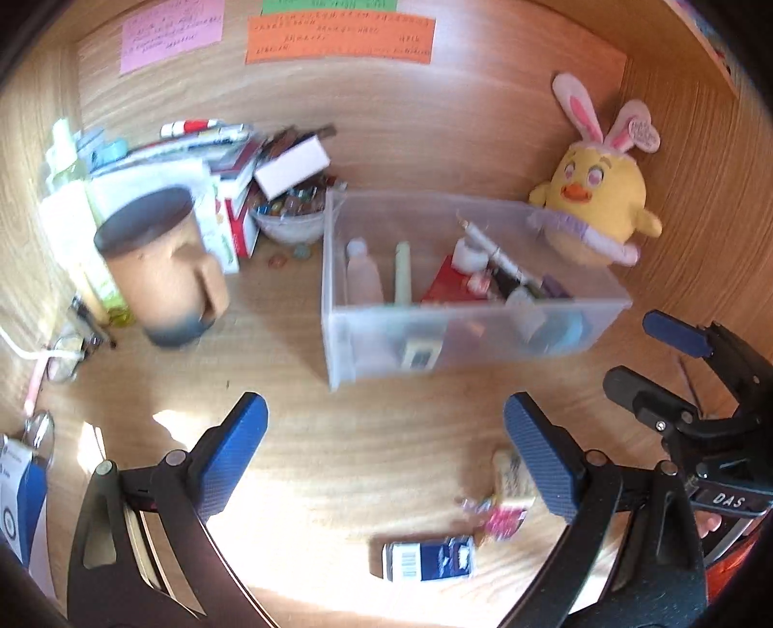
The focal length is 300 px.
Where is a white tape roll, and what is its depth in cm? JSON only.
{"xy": [468, 260], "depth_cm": 29.4}
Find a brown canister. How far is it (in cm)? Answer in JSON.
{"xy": [170, 282], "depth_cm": 17.0}
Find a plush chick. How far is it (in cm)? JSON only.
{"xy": [597, 184], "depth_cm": 27.1}
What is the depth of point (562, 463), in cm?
6.3
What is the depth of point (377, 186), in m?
0.368
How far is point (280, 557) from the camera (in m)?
0.122
